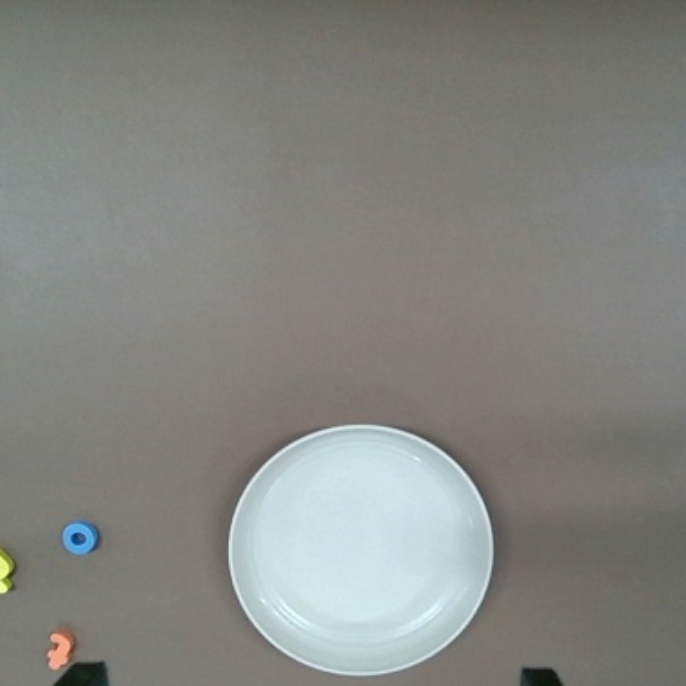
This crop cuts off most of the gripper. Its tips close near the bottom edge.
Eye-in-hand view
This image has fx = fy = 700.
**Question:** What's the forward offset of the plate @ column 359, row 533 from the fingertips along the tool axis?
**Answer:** 0.371 m

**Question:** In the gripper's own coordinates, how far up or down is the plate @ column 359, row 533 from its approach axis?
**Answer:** down: 0.064 m

